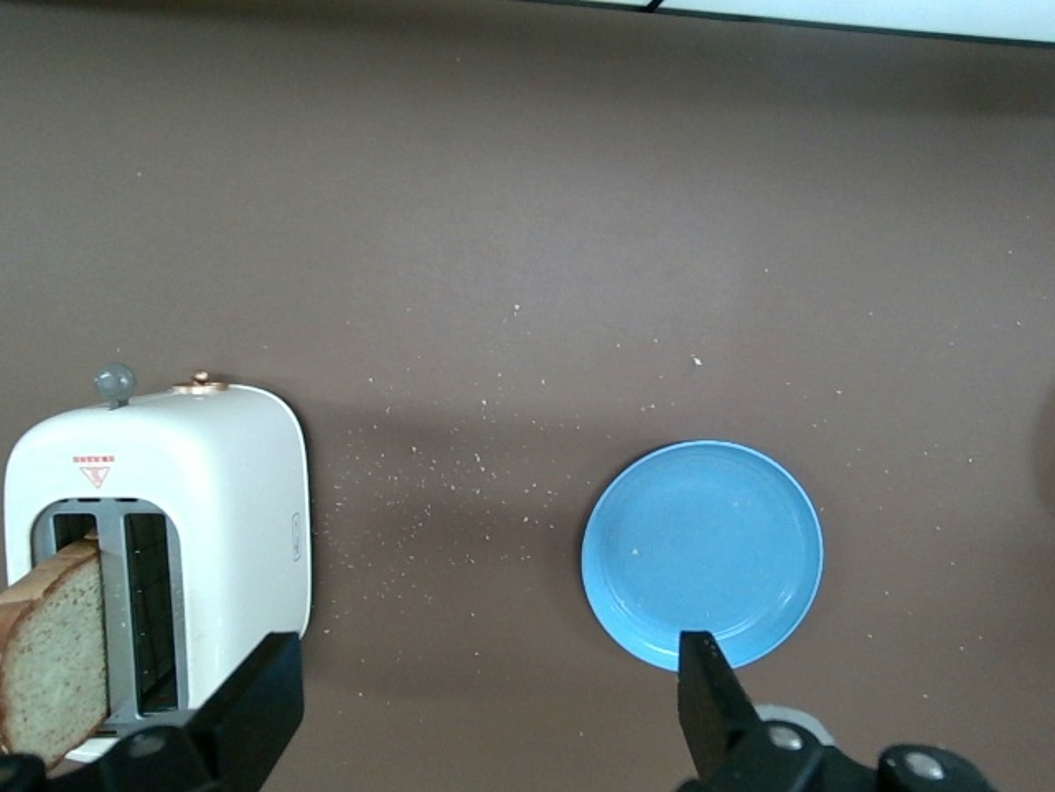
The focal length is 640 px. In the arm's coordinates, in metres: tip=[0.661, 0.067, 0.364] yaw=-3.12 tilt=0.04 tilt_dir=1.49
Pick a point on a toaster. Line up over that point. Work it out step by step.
Toaster: pixel (185, 477)
Where the gripper would land: (523, 419)
Error right in the image ~ -0.194 m
Error up in the image ~ -0.005 m
Image right, in the arm's axes = (cos(yaw), sin(yaw)) = (cos(-3.12), sin(-3.12)) = (-1.000, -0.022)
Image up, in the arm's axes = (-sin(yaw), cos(yaw)) = (0.022, -1.000)
Move = error right * image right + error up * image up = -0.194 * (-1.000, -0.022) + (-0.005) * (0.022, -1.000) = (0.194, 0.009) m
New position = tip + move = (0.661, 0.067) + (0.194, 0.009) = (0.855, 0.076) m
Distance to move = sqrt(0.194**2 + 0.009**2) = 0.194 m
Lined up already (within 0.02 m)? 0.194 >= 0.02, so no
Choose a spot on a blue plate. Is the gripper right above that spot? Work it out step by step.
Blue plate: pixel (701, 540)
Where the gripper would land: (523, 419)
Error right in the image ~ 0.149 m
Error up in the image ~ -0.104 m
Image right, in the arm's axes = (cos(yaw), sin(yaw)) = (cos(-3.12), sin(-3.12)) = (-1.000, -0.022)
Image up, in the arm's axes = (-sin(yaw), cos(yaw)) = (0.022, -1.000)
Move = error right * image right + error up * image up = 0.149 * (-1.000, -0.022) + (-0.104) * (0.022, -1.000) = (-0.151, 0.101) m
New position = tip + move = (0.661, 0.067) + (-0.151, 0.101) = (0.510, 0.168) m
Distance to move = sqrt((-0.151)**2 + 0.101**2) = 0.182 m
Lined up (within 0.02 m)? 0.182 >= 0.02, so no
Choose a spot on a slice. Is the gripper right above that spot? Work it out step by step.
Slice: pixel (53, 639)
Where the gripper would land: (523, 419)
Error right in the image ~ -0.252 m
Error up in the image ~ -0.085 m
Image right, in the arm's axes = (cos(yaw), sin(yaw)) = (cos(-3.12), sin(-3.12)) = (-1.000, -0.022)
Image up, in the arm's axes = (-sin(yaw), cos(yaw)) = (0.022, -1.000)
Move = error right * image right + error up * image up = -0.252 * (-1.000, -0.022) + (-0.085) * (0.022, -1.000) = (0.250, 0.091) m
New position = tip + move = (0.661, 0.067) + (0.250, 0.091) = (0.911, 0.158) m
Distance to move = sqrt(0.250**2 + 0.091**2) = 0.266 m
Lined up (within 0.02 m)? 0.266 >= 0.02, so no
